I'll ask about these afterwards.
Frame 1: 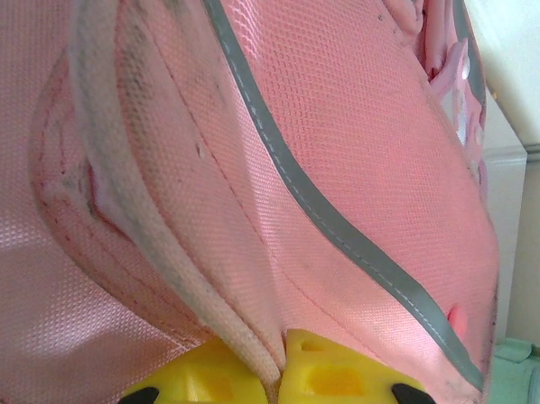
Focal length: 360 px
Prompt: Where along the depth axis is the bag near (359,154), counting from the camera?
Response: about 13.5 cm

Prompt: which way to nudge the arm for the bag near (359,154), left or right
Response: right

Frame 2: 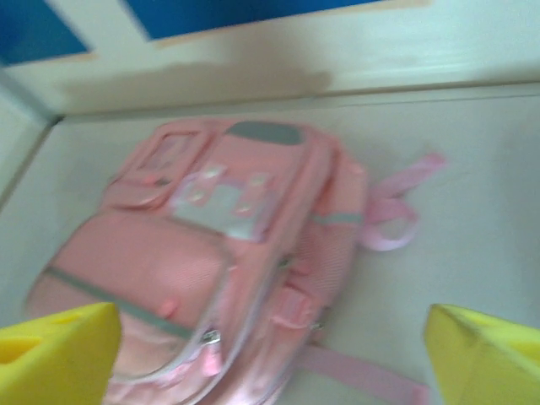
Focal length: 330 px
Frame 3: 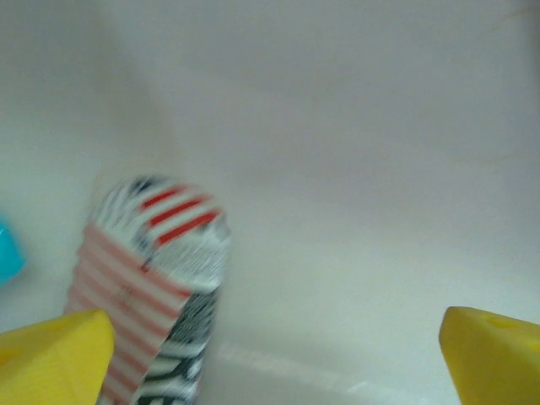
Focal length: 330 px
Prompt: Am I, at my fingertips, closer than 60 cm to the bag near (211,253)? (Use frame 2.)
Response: yes

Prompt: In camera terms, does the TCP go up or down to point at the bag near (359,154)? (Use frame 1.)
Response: up

